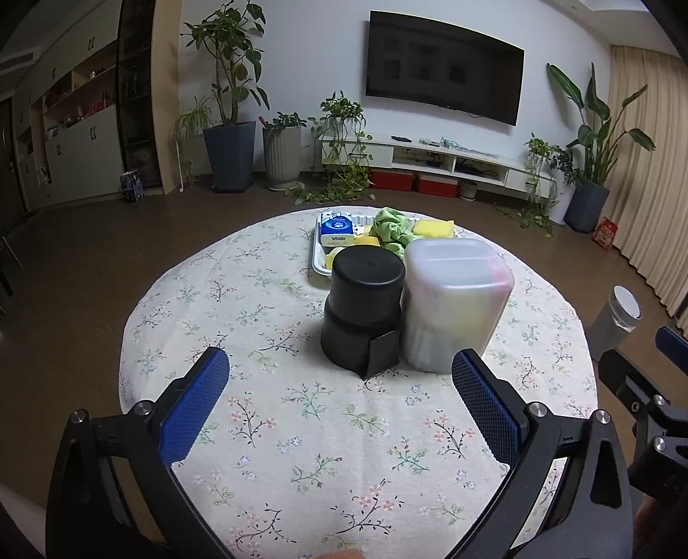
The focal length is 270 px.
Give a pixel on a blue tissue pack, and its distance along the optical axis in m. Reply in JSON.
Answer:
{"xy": [337, 230], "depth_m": 0.425}

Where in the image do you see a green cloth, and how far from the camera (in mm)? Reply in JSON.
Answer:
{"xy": [390, 230], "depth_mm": 416}

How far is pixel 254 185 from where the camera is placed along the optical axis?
2029 millimetres

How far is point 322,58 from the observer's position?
1.563 metres

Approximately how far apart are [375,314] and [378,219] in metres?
0.231

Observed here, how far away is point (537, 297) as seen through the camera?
0.393 m

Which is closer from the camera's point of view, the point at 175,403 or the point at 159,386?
the point at 175,403

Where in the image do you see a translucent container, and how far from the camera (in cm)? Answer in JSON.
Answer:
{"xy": [456, 300], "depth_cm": 22.2}

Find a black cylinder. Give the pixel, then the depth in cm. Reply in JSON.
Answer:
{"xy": [363, 307], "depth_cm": 23.8}

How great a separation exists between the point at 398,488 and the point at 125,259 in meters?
1.680

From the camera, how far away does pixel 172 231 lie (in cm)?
143.8

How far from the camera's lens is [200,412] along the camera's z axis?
7.9 cm

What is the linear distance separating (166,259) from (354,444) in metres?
1.403

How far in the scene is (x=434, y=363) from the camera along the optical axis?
0.889ft

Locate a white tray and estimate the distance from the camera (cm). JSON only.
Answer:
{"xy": [317, 256], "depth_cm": 39.7}

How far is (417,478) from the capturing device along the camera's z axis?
0.616 ft

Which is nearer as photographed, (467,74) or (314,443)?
(314,443)

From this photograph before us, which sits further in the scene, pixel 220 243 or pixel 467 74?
pixel 467 74

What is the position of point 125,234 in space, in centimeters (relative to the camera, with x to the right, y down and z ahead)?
(-149.8, -29.8, 139.9)

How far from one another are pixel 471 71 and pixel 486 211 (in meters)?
1.173

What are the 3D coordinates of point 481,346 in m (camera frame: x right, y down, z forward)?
(0.148, 0.073, 0.259)

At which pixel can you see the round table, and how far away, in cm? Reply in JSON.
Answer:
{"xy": [297, 432], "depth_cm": 22.1}

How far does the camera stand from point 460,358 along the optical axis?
102mm
